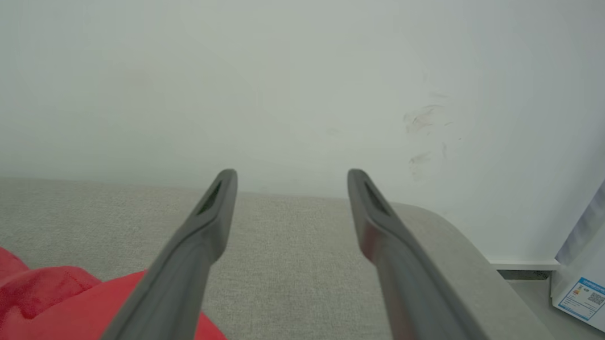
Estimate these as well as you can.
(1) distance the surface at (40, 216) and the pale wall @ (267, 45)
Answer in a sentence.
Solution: The distance of the surface at (40, 216) from the pale wall @ (267, 45) is about 0.442 m.
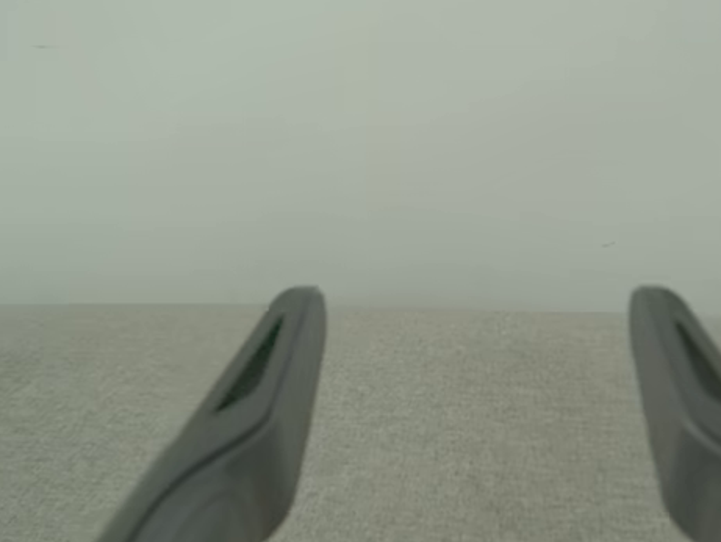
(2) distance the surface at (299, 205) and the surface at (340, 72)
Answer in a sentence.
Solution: The distance of the surface at (299, 205) from the surface at (340, 72) is about 0.124 m.
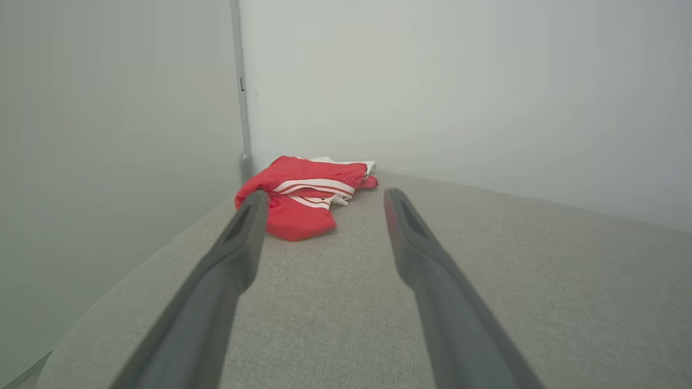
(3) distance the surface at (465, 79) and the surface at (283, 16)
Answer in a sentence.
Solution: The distance of the surface at (465, 79) from the surface at (283, 16) is about 0.462 m.
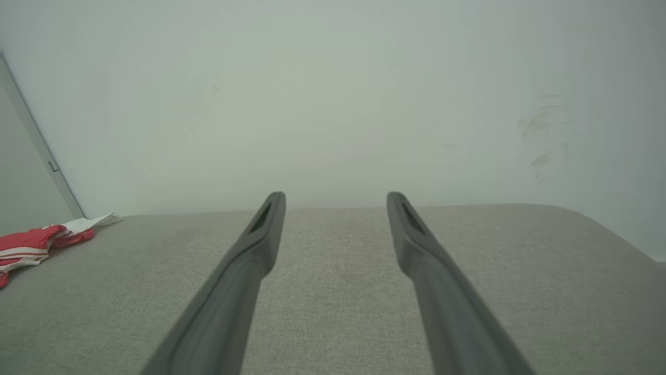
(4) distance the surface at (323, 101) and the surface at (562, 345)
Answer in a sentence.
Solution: The distance of the surface at (323, 101) from the surface at (562, 345) is about 0.553 m.
